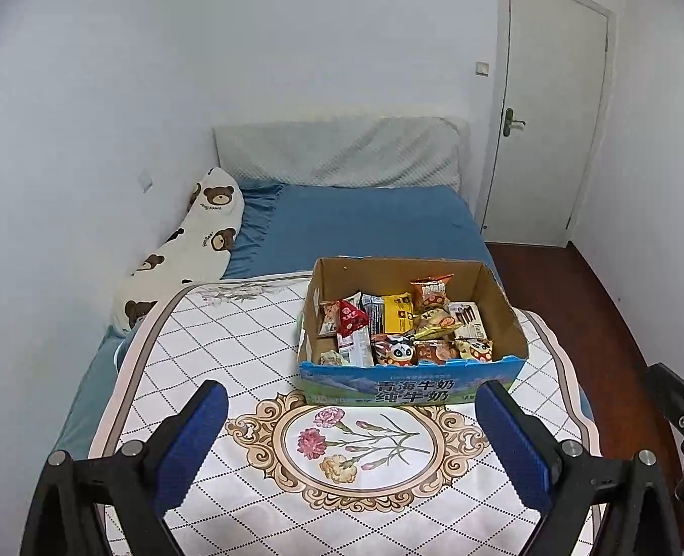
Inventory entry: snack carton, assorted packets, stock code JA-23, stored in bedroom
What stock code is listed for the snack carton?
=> JA-23
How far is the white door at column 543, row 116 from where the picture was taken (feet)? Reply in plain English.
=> From the viewpoint of this photo, the white door at column 543, row 116 is 4.7 ft away.
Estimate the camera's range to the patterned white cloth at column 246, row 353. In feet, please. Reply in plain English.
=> The depth of the patterned white cloth at column 246, row 353 is 1.7 ft.
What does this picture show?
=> An open cardboard box full of packaged snacks sits on a patterned cloth in a bedroom, with dark robot grippers in the foreground.
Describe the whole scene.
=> A small bedroom with pale walls has a bed with blue bedding, a bear-patterned pillow and a closed door at the back right. In front, a white cloth with a diamond pattern and a floral design holds an open carton filled with colorful snack packets. Two dark gripper parts with blue pads reach in from the bottom of the view.
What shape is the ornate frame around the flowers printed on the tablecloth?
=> Oval
